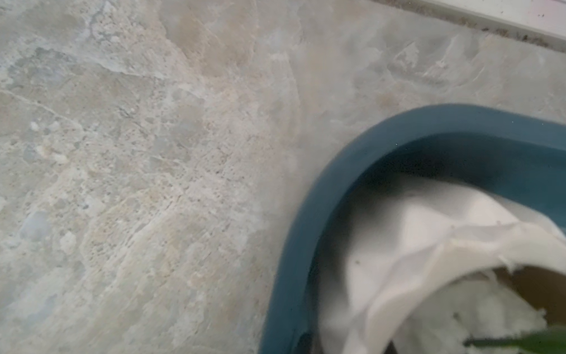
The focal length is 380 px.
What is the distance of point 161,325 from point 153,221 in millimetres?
39

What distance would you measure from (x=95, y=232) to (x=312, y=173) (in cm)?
9.0

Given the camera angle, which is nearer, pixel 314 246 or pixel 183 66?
pixel 314 246

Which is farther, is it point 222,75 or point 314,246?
point 222,75

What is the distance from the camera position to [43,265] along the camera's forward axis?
16.9 cm

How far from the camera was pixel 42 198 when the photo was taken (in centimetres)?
16.9

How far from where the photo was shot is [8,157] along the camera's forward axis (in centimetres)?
17.0

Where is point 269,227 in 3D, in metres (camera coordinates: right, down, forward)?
(-0.005, 0.020, 0.171)

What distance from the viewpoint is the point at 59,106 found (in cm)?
17.0

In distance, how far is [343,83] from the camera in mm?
173

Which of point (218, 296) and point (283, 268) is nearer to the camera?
point (283, 268)

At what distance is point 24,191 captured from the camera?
16.9 cm

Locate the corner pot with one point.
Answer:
(395, 257)

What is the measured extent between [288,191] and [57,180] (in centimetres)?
9.2

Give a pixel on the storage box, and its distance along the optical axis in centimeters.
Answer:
(308, 211), 10.1 centimeters

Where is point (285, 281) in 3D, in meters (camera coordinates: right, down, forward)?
(0.002, 0.024, 0.099)

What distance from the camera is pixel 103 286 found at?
6.66 inches

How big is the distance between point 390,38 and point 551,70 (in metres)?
0.09

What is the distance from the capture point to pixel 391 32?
17.4cm
